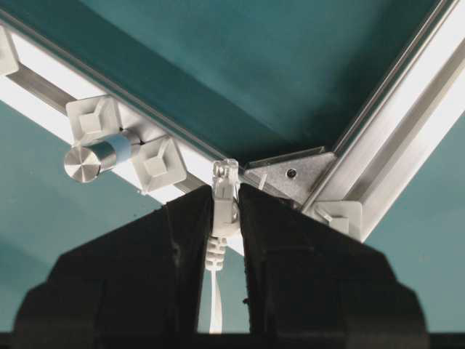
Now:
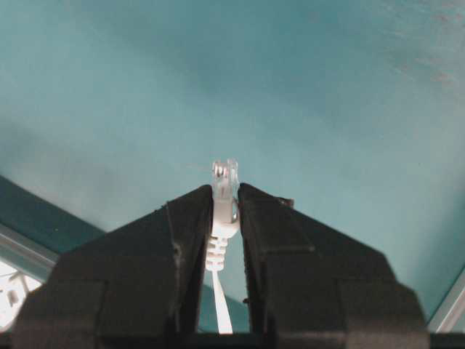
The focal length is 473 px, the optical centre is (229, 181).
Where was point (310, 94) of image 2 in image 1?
out of view
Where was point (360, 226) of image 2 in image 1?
out of view
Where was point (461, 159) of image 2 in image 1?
out of view
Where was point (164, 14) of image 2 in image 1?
out of view
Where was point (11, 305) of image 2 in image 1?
out of view
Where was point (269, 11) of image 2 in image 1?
out of view
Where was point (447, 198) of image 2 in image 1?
out of view
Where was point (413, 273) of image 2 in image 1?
[355, 43]
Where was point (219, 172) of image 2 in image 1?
moved
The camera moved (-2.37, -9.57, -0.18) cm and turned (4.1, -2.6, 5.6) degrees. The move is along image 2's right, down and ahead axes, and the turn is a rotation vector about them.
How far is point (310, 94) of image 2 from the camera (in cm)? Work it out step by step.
In image 1: out of view, so can't triangulate
Estimated depth ≈ 21.5 cm
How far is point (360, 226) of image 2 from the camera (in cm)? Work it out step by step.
In image 1: out of view, so can't triangulate
Estimated depth ≈ 21.8 cm
